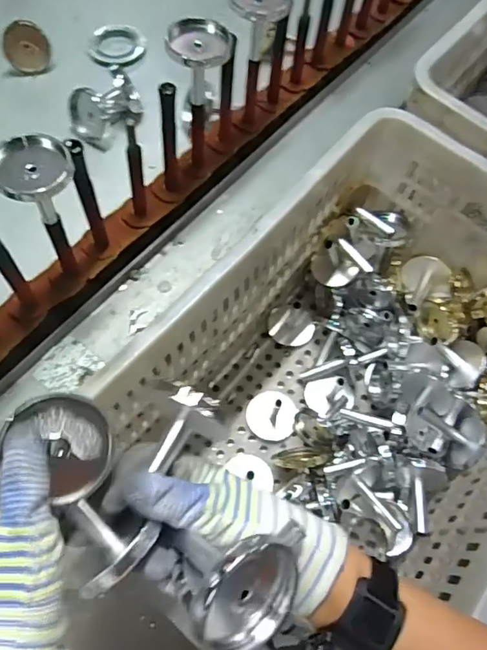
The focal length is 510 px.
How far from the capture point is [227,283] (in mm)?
490

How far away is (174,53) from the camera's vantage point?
49.0 centimetres

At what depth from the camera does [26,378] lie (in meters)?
0.54

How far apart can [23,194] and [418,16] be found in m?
0.68

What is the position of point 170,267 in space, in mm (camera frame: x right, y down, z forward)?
(-86, -67, 603)

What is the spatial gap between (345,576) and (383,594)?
0.03m

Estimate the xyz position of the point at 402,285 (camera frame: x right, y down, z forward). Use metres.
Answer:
(0.210, -0.052, 0.678)

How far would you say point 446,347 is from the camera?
2.063 ft

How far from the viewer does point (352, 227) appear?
637 mm

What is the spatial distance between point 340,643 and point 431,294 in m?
0.44

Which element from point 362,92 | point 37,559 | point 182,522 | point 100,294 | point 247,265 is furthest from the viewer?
point 362,92

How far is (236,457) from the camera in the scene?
2.179 feet

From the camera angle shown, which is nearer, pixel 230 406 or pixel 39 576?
pixel 39 576

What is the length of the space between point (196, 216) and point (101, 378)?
0.27 meters

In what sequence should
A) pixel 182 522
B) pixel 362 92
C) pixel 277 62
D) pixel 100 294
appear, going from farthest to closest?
pixel 362 92
pixel 277 62
pixel 100 294
pixel 182 522

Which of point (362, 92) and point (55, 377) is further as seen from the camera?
point (362, 92)

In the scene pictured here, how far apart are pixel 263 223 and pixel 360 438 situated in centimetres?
31.8

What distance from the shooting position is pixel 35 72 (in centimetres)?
72.1

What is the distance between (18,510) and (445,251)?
1.833ft

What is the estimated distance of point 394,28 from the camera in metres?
0.76

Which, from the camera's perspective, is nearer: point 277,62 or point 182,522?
point 182,522

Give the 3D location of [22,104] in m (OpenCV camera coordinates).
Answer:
(-0.304, -0.304, 0.708)

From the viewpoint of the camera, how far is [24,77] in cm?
72.3
